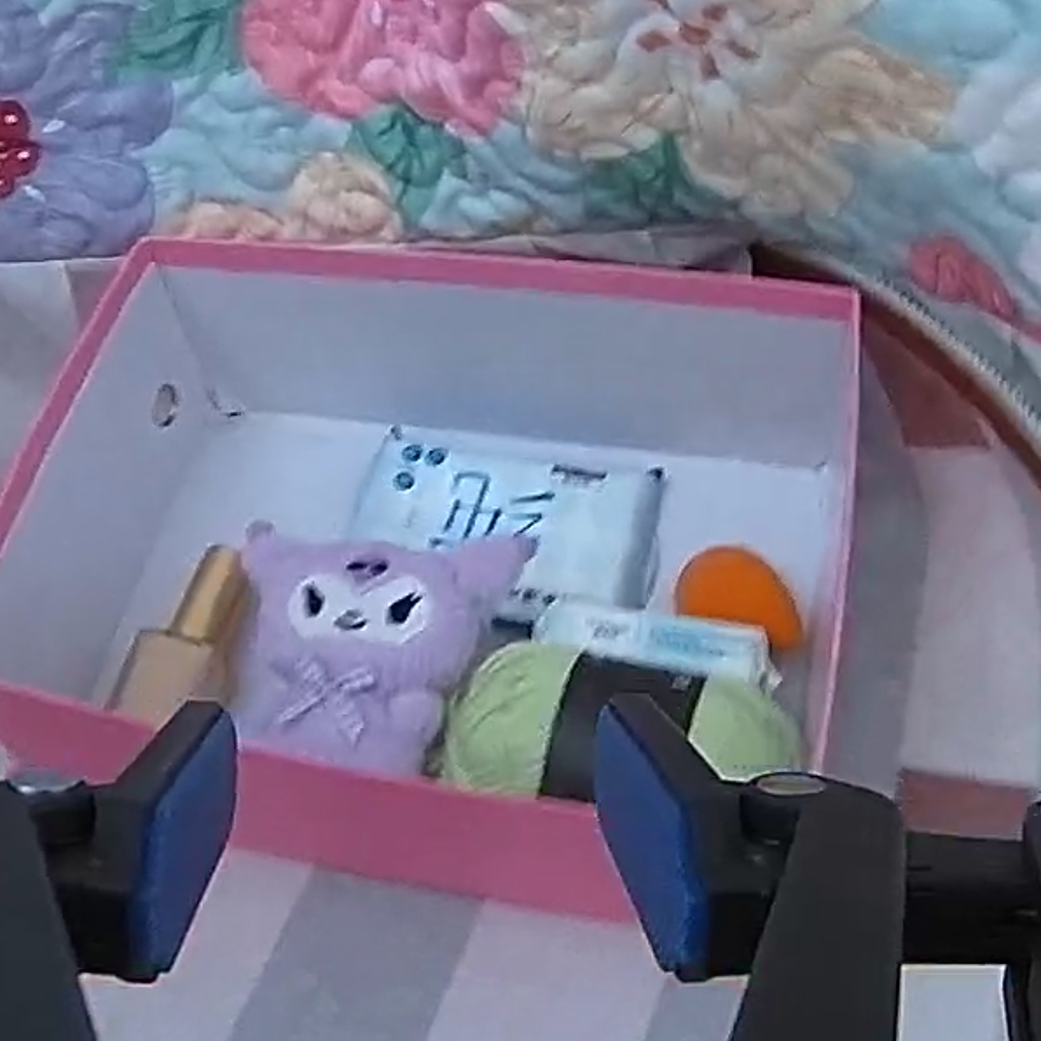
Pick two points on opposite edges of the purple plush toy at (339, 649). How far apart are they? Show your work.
Real size: about 8.4 cm
Edges: (240, 643), (474, 659)
Size in pixels = sqrt((474 - 240)^2 + (659 - 643)^2) = 235 px
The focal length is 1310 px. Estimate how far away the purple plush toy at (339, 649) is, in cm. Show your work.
Distance from the camera = focal length * real size / size in pixels = 1310 * 8.4 / 235 = 46.8 cm
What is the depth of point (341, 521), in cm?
55.9
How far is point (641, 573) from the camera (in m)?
0.51
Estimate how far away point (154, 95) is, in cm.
52.0
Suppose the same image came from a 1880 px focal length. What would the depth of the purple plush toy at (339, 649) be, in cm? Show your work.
Distance from the camera = focal length * real size / size in pixels = 1880 * 8.4 / 235 = 67.2 cm
